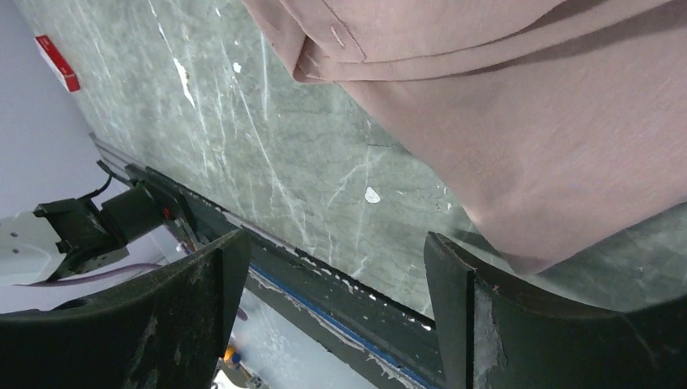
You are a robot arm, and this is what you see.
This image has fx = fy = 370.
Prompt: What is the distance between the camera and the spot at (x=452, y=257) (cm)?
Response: Estimated at 10.9 cm.

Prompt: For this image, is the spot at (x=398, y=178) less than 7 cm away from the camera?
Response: no

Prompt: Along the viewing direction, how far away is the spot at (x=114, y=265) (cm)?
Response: Roughly 68.5 cm from the viewpoint.

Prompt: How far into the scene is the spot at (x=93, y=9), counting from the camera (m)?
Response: It's roughly 0.326 m from the lens.

